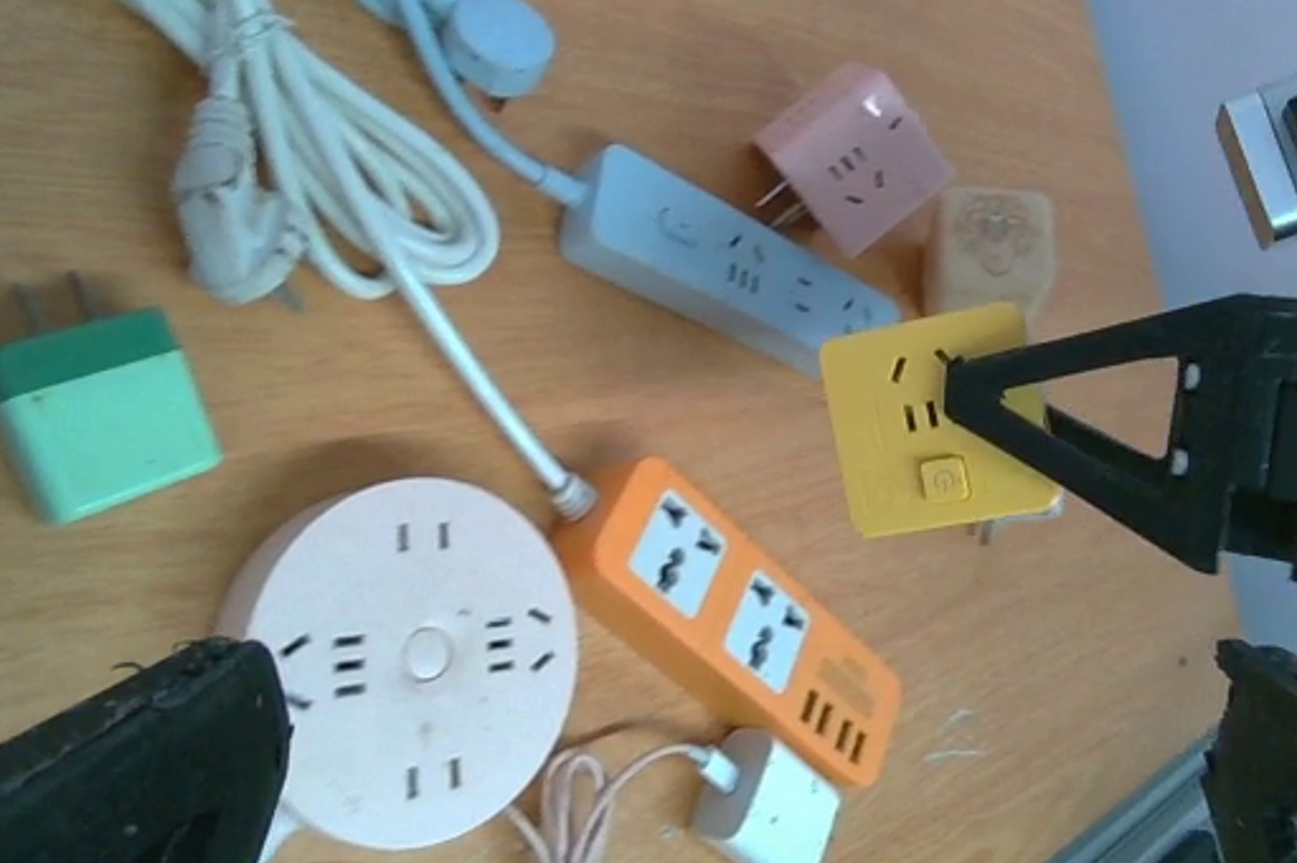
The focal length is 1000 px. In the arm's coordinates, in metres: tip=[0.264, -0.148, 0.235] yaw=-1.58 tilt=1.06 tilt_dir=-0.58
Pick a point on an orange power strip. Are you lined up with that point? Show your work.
Orange power strip: pixel (729, 620)
Spot straight below the gripper: (125, 706)
Gap right in the image: about 0.179 m
Gap up in the image: about 0.033 m
Image right, in the arm's axes = (cos(yaw), sin(yaw)) = (cos(-1.58), sin(-1.58)) = (-0.009, -1.000)
Image up, in the arm's axes = (-sin(yaw), cos(yaw)) = (1.000, -0.009)
Move = gap right * image right + gap up * image up = 0.179 * (-0.009, -1.000) + 0.033 * (1.000, -0.009) = (0.031, -0.179) m
Target = tip + move = (0.264, -0.148) + (0.031, -0.179) = (0.295, -0.327) m
Length of the move = sqrt(0.031^2 + (-0.179)^2) = 0.182 m
Lined up (within 0.02 m)? 0.182 >= 0.02, so no
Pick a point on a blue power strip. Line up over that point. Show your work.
Blue power strip: pixel (722, 260)
Spot straight below the gripper: (125, 706)
Gap right in the image: about 0.171 m
Gap up in the image: about 0.173 m
Image right, in the arm's axes = (cos(yaw), sin(yaw)) = (cos(-1.58), sin(-1.58)) = (-0.009, -1.000)
Image up, in the arm's axes = (-sin(yaw), cos(yaw)) = (1.000, -0.009)
Move = gap right * image right + gap up * image up = 0.171 * (-0.009, -1.000) + 0.173 * (1.000, -0.009) = (0.171, -0.173) m
Target = tip + move = (0.264, -0.148) + (0.171, -0.173) = (0.435, -0.321) m
Length of the move = sqrt(0.171^2 + (-0.173)^2) = 0.243 m
Lined up before moving (within 0.02 m)? 0.243 >= 0.02, so no
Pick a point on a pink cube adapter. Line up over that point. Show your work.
Pink cube adapter: pixel (851, 163)
Spot straight below the gripper: (125, 706)
Gap right in the image: about 0.215 m
Gap up in the image: about 0.221 m
Image right, in the arm's axes = (cos(yaw), sin(yaw)) = (cos(-1.58), sin(-1.58)) = (-0.009, -1.000)
Image up, in the arm's axes = (-sin(yaw), cos(yaw)) = (1.000, -0.009)
Move = gap right * image right + gap up * image up = 0.215 * (-0.009, -1.000) + 0.221 * (1.000, -0.009) = (0.219, -0.217) m
Target = tip + move = (0.264, -0.148) + (0.219, -0.217) = (0.483, -0.365) m
Length of the move = sqrt(0.219^2 + (-0.217)^2) = 0.308 m
Lined up before moving (within 0.02 m)? 0.308 >= 0.02, so no
